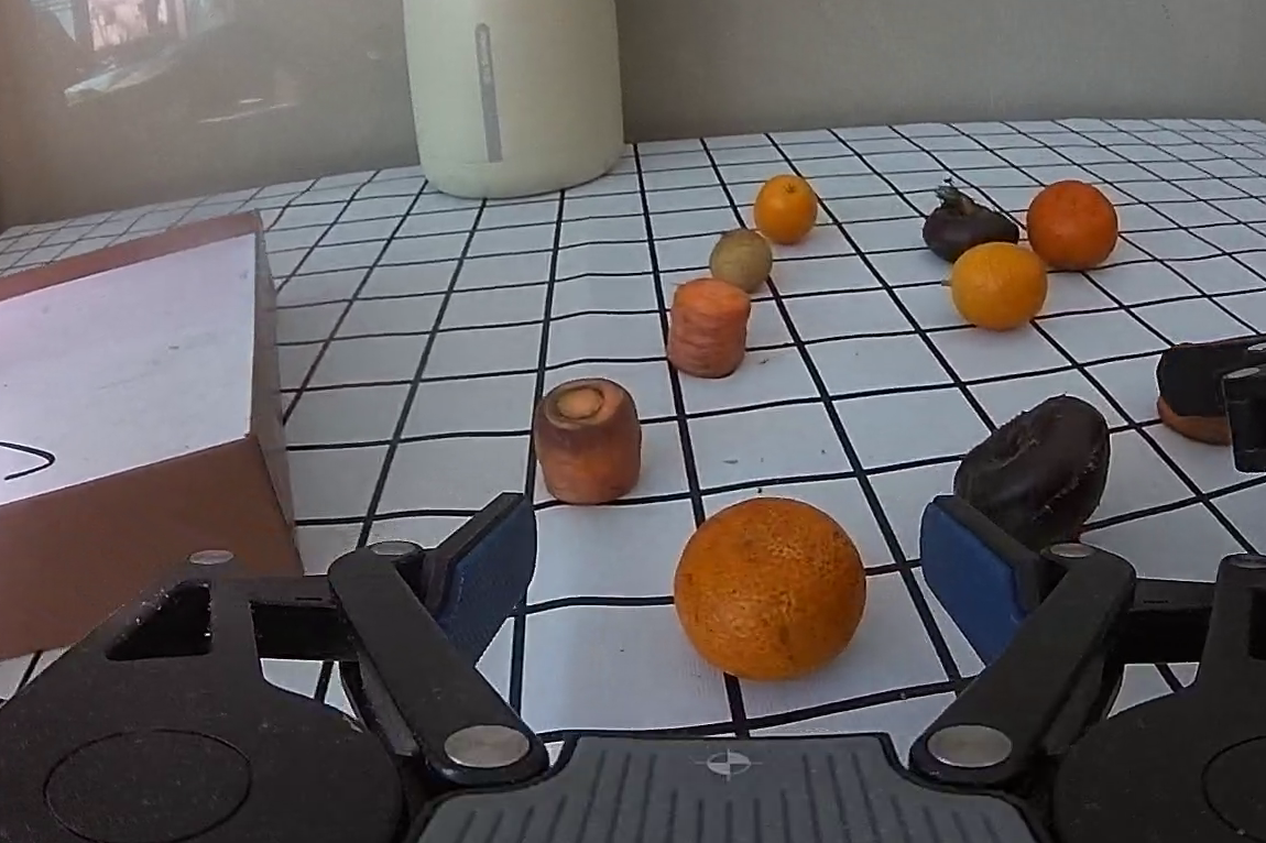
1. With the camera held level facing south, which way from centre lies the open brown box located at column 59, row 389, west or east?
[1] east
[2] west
1
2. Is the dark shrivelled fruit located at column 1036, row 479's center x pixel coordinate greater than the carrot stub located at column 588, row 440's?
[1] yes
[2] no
1
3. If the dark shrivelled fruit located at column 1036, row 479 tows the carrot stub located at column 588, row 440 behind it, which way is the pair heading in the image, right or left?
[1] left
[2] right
2
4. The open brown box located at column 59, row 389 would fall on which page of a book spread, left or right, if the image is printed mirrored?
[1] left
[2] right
2
